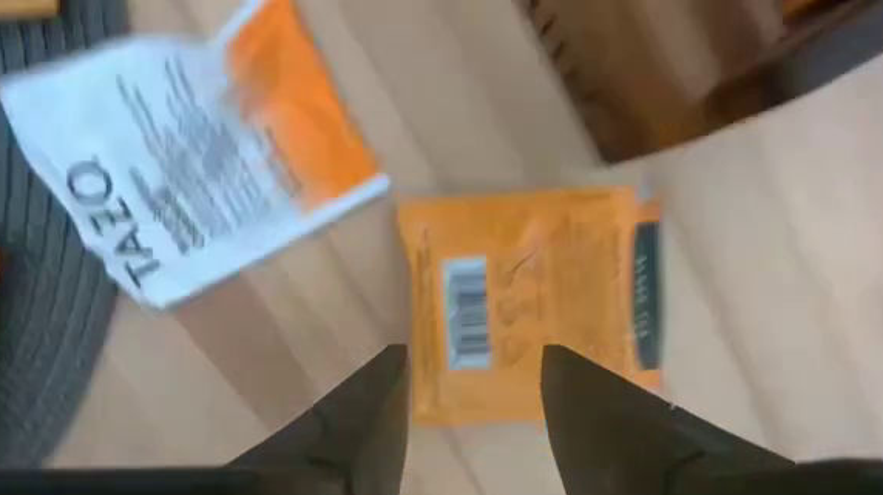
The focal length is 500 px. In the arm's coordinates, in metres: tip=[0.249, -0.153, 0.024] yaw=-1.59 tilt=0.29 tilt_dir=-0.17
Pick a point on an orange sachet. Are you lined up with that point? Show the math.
Orange sachet: pixel (537, 301)
Spot straight below the gripper: (464, 336)
Error right in the image ≈ 0.021 m
Error up in the image ≈ 0.010 m
Image right, in the arm's axes = (cos(yaw), sin(yaw)) = (cos(-1.59), sin(-1.59)) = (-0.019, -1.000)
Image up, in the arm's axes = (-sin(yaw), cos(yaw)) = (1.000, -0.019)
Move = error right × image right + error up × image up = 0.021 × (-0.019, -1.000) + 0.010 × (1.000, -0.019) = (0.010, -0.021) m
Target = tip + move = (0.249, -0.153) + (0.010, -0.021) = (0.259, -0.174) m
Length of the move = √(0.010² + (-0.021)²) = 0.023 m
Lined up (within 0.02 m)? 0.023 ≥ 0.02, so no
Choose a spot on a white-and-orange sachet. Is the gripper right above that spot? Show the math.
White-and-orange sachet: pixel (182, 147)
Spot straight below the gripper: (464, 336)
Error right in the image ≈ -0.076 m
Error up in the image ≈ 0.053 m
Image right, in the arm's axes = (cos(yaw), sin(yaw)) = (cos(-1.59), sin(-1.59)) = (-0.019, -1.000)
Image up, in the arm's axes = (-sin(yaw), cos(yaw)) = (1.000, -0.019)
Move = error right × image right + error up × image up = -0.076 × (-0.019, -1.000) + 0.053 × (1.000, -0.019) = (0.054, 0.075) m
Target = tip + move = (0.249, -0.153) + (0.054, 0.075) = (0.303, -0.078) m
Length of the move = √(0.054² + 0.075²) = 0.092 m
Lined up (within 0.02 m)? 0.092 ≥ 0.02, so no
